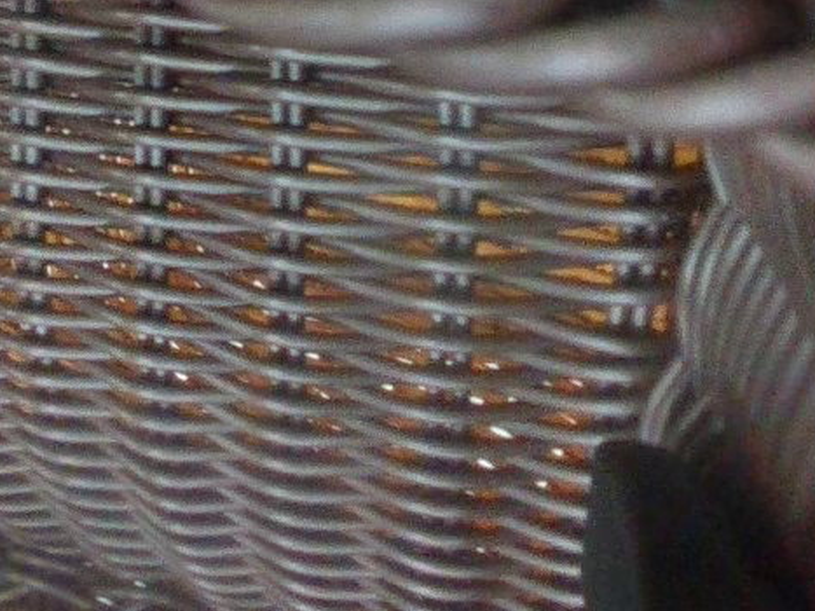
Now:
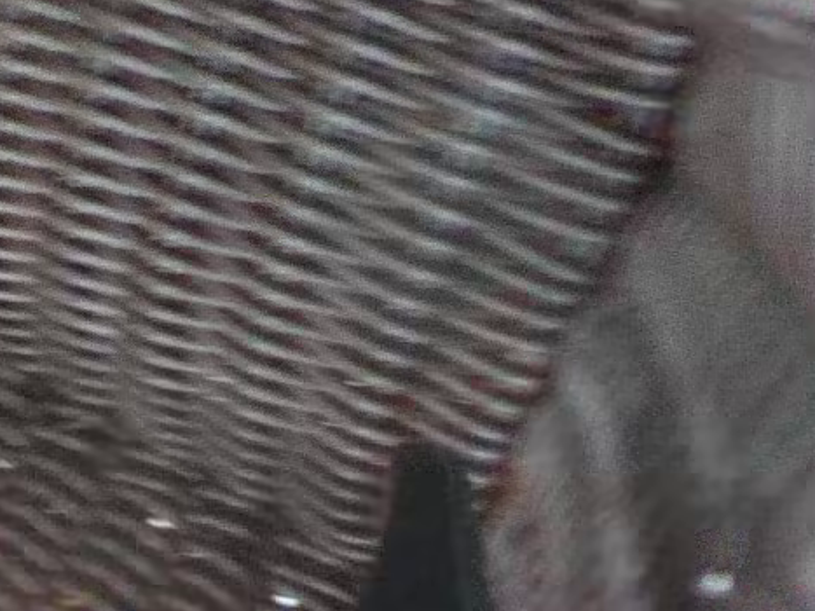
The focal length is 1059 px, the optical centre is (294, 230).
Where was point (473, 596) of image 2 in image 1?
on the gripper
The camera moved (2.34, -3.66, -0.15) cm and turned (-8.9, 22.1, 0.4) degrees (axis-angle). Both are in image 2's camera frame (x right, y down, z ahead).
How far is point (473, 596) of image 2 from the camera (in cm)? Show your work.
In image 1: it moves with the camera, so can't triangulate
Estimated depth ≈ 9.1 cm
